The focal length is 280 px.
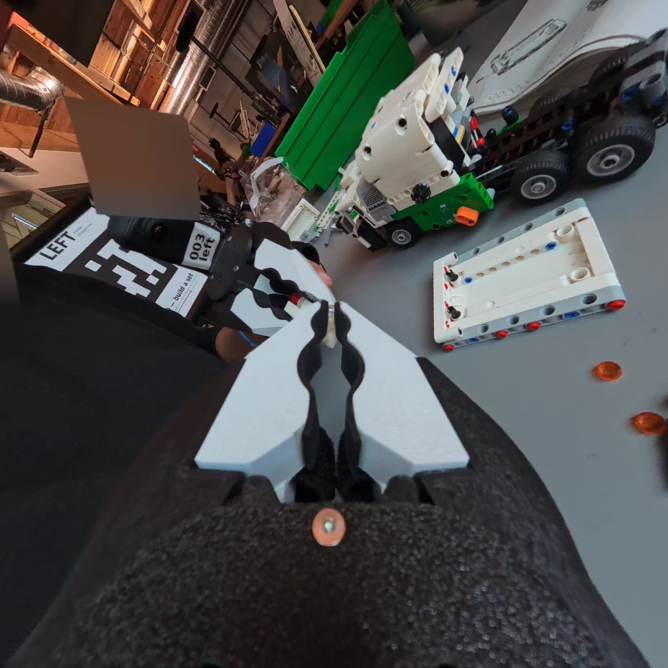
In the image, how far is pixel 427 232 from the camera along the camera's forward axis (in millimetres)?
263

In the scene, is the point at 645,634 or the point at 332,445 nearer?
the point at 645,634

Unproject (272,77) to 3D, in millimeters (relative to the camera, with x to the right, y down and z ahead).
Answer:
(-265, -1098, 1201)

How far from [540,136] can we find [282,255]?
0.583 ft

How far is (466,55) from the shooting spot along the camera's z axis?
0.361 metres

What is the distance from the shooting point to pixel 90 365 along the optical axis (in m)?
0.245

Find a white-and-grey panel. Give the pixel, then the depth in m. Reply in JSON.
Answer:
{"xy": [524, 275], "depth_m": 0.170}

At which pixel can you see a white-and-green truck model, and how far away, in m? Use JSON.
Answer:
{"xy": [415, 173], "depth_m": 0.195}

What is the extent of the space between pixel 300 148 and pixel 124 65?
6496mm

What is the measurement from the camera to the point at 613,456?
0.111m

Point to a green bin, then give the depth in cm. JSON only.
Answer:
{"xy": [343, 94], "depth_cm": 48.9}

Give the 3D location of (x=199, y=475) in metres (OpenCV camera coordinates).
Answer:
(-0.030, 0.031, 0.062)

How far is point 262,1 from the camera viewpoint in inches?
182.23

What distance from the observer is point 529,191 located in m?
0.180

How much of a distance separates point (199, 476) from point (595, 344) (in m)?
0.169

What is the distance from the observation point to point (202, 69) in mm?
4935

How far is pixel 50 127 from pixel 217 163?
2.833m

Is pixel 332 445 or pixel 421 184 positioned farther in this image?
pixel 332 445

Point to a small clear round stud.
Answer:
(329,311)

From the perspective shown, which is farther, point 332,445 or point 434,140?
point 332,445

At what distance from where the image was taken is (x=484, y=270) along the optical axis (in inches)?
7.39
